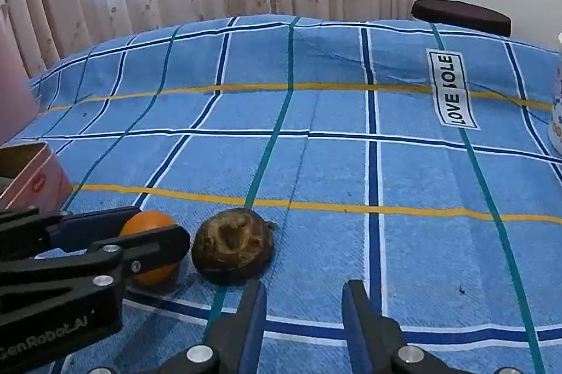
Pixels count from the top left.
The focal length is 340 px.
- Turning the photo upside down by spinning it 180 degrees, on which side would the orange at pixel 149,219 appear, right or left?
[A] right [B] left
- [A]
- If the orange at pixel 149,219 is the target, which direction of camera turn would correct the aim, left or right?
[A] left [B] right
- [A]
